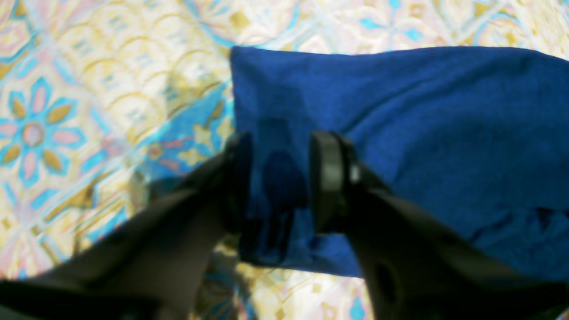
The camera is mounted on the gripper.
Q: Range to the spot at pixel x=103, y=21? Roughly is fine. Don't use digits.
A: Seven inches.
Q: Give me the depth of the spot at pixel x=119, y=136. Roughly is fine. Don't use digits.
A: Seven inches.
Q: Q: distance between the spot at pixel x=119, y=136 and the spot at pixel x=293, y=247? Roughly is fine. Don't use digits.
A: Six inches.
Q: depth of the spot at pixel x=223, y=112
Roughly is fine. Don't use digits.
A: Seven inches.
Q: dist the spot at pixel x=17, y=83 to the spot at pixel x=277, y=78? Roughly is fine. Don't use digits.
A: Seven inches.
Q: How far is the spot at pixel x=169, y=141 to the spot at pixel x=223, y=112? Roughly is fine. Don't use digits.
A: Two inches.
